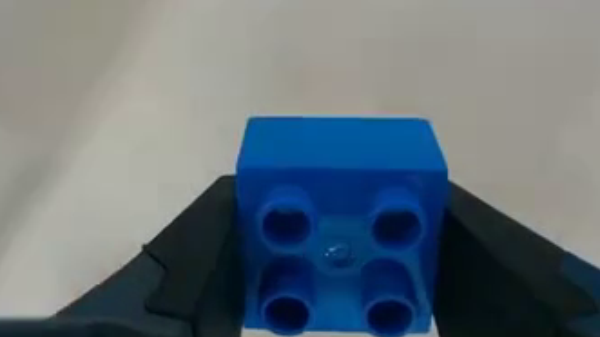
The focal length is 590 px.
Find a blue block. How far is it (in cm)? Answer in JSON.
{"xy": [341, 227], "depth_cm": 9.0}
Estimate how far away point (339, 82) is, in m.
0.21
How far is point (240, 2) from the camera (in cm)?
20.5
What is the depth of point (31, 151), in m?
0.22
